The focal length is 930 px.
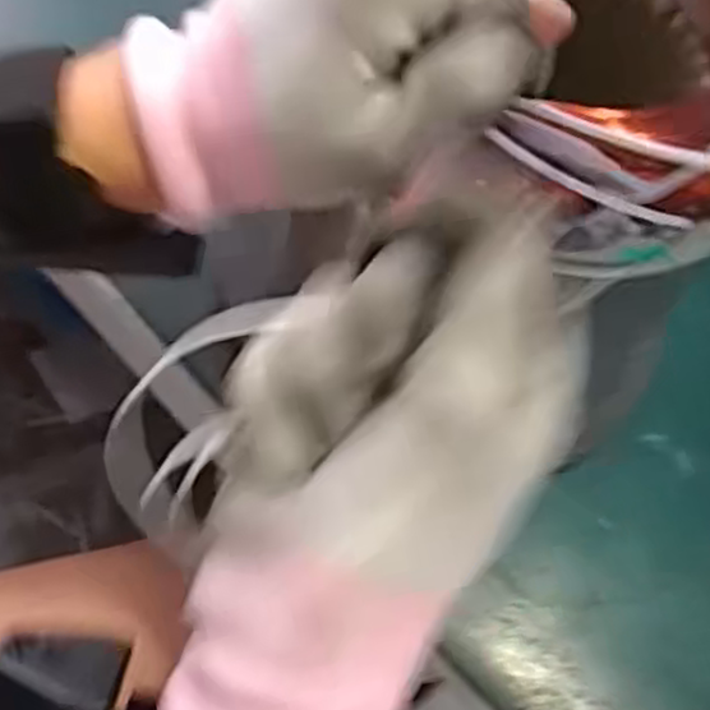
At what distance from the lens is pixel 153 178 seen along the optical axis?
268 millimetres

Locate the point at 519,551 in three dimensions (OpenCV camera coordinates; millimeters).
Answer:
(69, 82, 381)

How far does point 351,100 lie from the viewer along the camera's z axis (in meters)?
0.242

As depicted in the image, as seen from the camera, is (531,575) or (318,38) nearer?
(318,38)

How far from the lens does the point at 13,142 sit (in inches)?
10.25

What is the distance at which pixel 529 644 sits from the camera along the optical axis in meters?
0.361

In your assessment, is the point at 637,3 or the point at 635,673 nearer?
the point at 637,3

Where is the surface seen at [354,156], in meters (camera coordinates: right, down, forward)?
(0.000, -0.052, 0.250)

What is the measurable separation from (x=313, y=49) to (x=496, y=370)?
0.101 m

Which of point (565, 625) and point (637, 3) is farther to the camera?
point (565, 625)

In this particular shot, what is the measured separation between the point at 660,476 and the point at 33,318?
0.904m

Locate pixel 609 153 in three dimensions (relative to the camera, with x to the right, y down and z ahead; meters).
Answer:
(0.067, -0.052, 0.247)

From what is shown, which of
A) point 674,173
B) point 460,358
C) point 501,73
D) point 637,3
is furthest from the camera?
point 637,3

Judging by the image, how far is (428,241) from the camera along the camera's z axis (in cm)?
20.8

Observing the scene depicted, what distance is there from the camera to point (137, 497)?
0.820 ft

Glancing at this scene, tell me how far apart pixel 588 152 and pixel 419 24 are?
55mm

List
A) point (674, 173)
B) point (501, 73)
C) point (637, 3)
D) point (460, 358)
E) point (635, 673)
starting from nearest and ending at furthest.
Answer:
point (460, 358), point (501, 73), point (674, 173), point (637, 3), point (635, 673)

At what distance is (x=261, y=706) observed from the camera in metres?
0.185

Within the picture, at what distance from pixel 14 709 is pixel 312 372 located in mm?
105

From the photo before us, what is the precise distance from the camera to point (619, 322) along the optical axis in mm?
353

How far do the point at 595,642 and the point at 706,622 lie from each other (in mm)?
51

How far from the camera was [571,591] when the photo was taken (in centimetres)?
38.0

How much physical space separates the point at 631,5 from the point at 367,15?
0.147 meters
